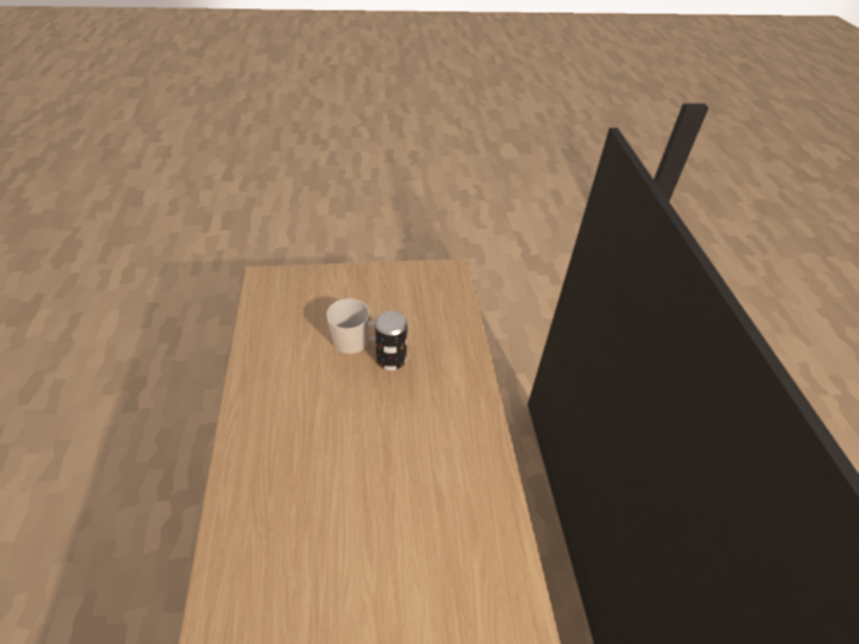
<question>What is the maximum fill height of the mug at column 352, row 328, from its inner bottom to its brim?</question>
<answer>8 cm</answer>
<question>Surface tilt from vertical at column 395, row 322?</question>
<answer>90 deg</answer>
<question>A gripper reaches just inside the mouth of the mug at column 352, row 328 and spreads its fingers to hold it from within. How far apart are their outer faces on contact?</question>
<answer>9 cm</answer>
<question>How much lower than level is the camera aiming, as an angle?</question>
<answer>46 deg</answer>
